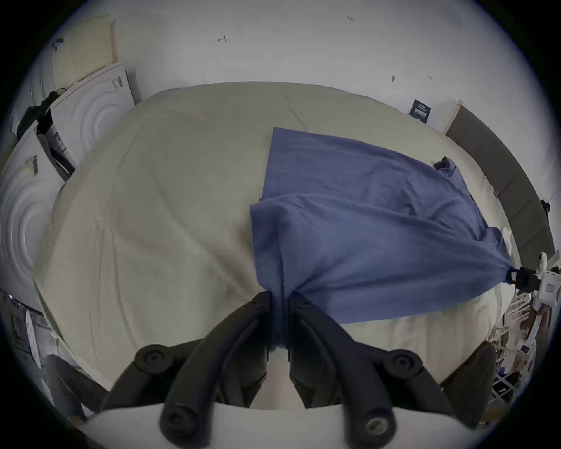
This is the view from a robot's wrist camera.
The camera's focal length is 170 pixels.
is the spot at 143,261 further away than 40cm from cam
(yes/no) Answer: no
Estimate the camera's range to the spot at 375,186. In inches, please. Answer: 9.0in
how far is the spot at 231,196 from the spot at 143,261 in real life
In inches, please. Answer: 5.6in
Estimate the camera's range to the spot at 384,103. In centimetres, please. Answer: 71.0cm
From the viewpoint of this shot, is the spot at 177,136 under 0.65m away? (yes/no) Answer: yes
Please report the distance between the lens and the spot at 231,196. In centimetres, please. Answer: 20.9cm
